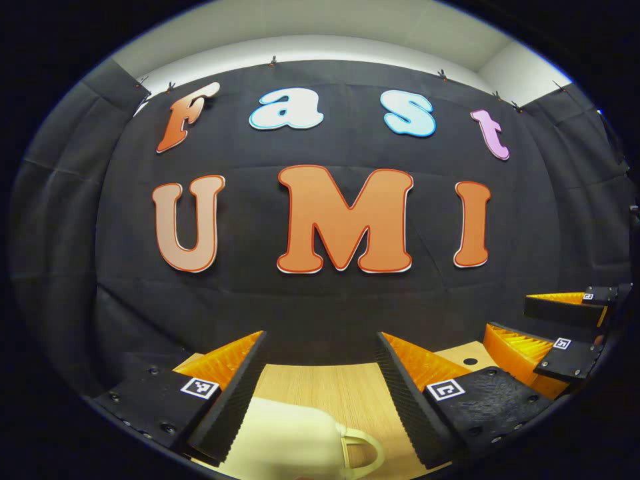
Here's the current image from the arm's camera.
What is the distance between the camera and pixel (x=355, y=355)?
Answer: 23.4 inches
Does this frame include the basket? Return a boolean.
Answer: False
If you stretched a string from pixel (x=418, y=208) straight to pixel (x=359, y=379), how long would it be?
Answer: 24.5 inches
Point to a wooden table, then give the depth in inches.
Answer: (x=325, y=387), 19.5 inches
